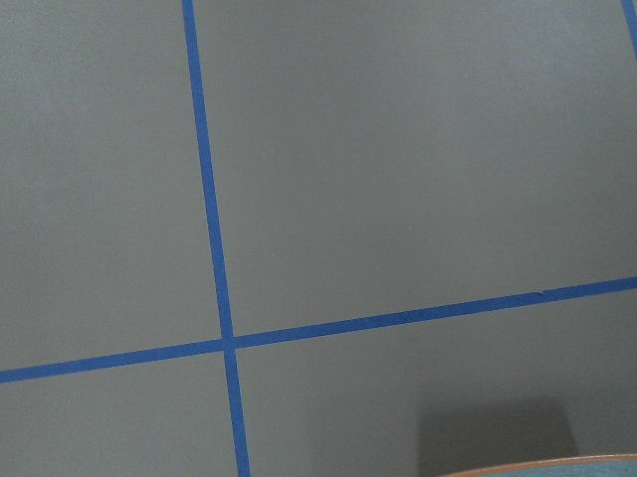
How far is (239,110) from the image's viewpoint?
41.5 cm

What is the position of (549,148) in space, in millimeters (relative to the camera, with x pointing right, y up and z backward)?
(204, 81, -408)

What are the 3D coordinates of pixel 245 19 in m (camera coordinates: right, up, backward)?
(-0.067, 0.204, -0.424)

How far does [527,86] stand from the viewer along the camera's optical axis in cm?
41.4

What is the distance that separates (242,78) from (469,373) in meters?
0.326

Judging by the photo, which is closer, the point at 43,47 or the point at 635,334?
the point at 635,334

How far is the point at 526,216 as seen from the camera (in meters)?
0.401

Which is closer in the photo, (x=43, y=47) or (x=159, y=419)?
(x=159, y=419)

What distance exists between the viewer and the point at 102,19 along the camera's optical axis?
0.426 metres

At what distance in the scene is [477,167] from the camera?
0.407 meters

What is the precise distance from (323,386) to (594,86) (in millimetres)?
358

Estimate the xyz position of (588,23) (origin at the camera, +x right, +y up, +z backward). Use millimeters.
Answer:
(247, 199, -421)

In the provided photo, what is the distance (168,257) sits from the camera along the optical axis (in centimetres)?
40.2

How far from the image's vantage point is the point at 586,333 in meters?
0.390

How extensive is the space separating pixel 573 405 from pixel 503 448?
0.227 ft

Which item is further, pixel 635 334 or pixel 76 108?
pixel 76 108

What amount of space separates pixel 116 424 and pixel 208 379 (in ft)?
0.279

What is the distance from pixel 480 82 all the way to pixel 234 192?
24.1 cm

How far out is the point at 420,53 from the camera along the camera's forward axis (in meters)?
0.419

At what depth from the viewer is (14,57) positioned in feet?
1.391

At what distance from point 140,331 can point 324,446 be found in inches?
7.21
